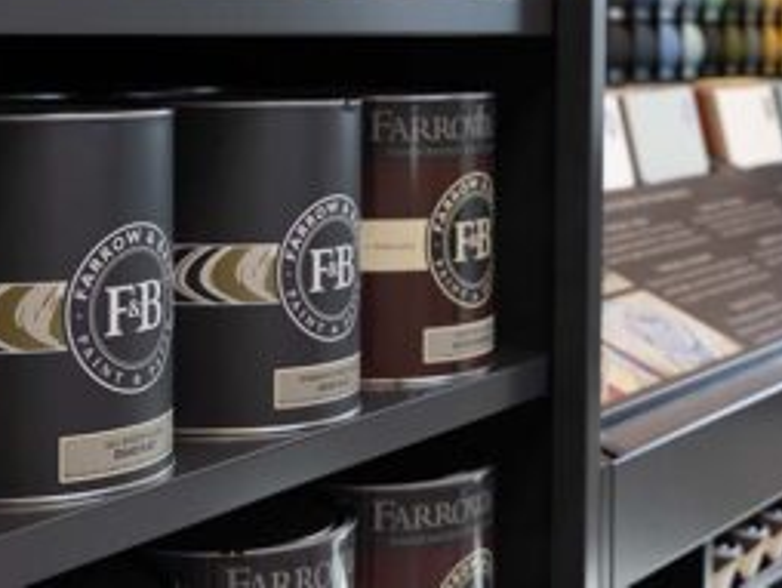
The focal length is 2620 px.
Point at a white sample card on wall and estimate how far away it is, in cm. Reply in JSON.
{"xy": [617, 149], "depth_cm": 243.1}
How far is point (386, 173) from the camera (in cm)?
162.6
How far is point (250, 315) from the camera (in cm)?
152.3
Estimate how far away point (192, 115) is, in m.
1.520
